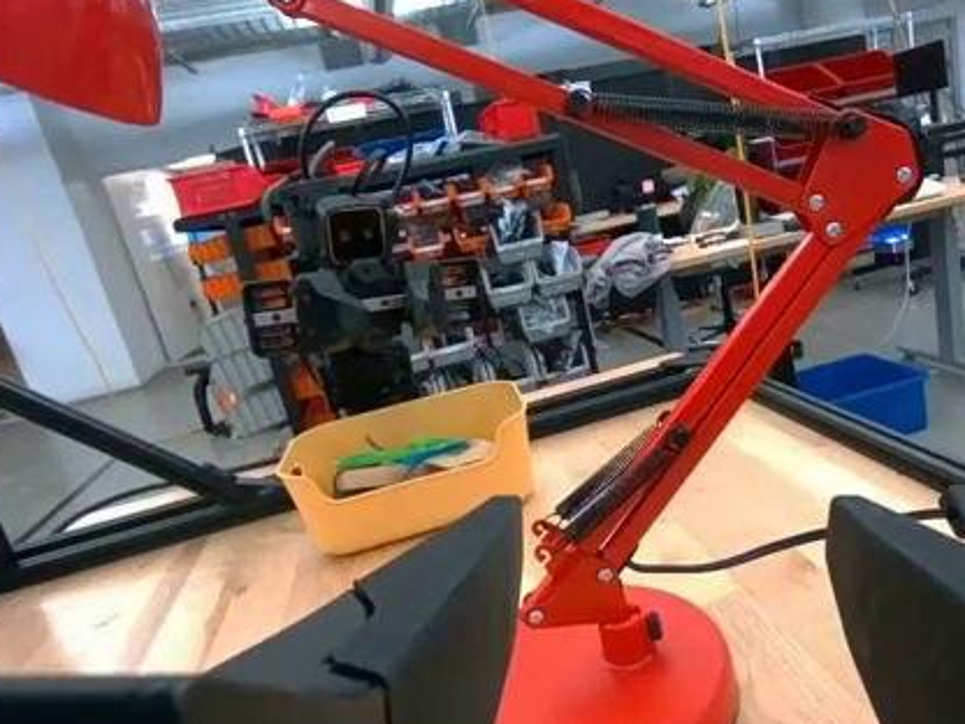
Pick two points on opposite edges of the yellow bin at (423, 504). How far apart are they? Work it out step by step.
True size ≈ 18.4 cm
Opposite edges: (295, 501), (526, 433)
Size in pixels = sqrt((526 - 295)^2 + (501 - 433)^2) = 241 px
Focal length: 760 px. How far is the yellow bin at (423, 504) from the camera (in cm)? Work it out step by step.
Distance = focal length * true size / size in pixels = 760 * 18.4 / 241 = 58.0 cm
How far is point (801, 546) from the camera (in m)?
0.47
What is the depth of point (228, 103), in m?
4.66
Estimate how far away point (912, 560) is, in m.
0.08
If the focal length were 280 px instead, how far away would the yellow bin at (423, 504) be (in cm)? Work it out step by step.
Distance = focal length * true size / size in pixels = 280 * 18.4 / 241 = 21.4 cm
